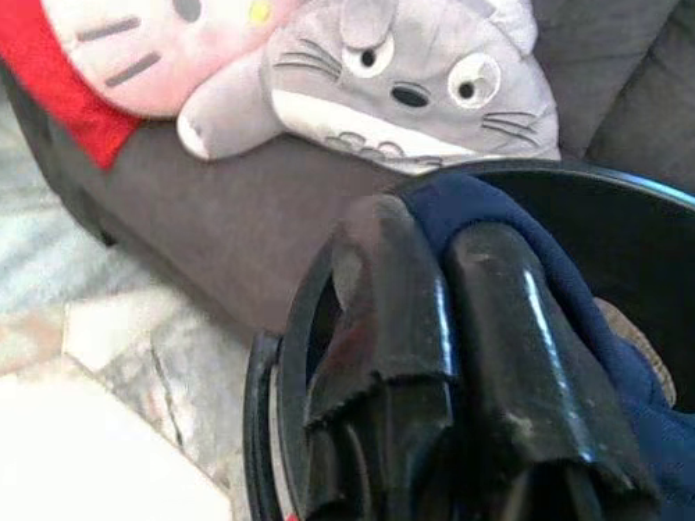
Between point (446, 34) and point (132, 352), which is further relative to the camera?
point (132, 352)

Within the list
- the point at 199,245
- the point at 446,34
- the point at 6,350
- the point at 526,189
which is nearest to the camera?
the point at 526,189

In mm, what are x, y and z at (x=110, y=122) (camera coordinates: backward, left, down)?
(-788, 321, -186)

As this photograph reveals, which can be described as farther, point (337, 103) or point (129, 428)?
point (129, 428)

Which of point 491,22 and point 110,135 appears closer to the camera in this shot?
point 491,22

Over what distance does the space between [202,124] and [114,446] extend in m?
0.548

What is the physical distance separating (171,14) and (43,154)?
530mm

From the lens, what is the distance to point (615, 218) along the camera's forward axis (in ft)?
1.140

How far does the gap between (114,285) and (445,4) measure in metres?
0.841

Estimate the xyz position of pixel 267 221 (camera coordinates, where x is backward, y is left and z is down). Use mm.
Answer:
(-727, 101, -49)

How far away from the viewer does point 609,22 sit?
0.815 metres

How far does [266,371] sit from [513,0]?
650 mm

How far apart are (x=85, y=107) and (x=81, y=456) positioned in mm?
538

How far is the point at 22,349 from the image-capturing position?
1033 millimetres

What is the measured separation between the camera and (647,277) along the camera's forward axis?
35.8cm

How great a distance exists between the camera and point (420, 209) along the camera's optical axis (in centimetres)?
8.6

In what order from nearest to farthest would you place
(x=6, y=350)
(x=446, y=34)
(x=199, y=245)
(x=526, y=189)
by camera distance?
(x=526, y=189) < (x=446, y=34) < (x=199, y=245) < (x=6, y=350)

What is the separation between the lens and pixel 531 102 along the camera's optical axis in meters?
0.663

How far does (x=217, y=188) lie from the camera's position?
0.756 meters

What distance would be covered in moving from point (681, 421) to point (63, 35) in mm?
746

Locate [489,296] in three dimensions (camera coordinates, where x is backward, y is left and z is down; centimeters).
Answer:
(-6.6, -1.7, 0.4)

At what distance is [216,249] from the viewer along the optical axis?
0.770 m

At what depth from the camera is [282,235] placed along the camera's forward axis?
71.7cm
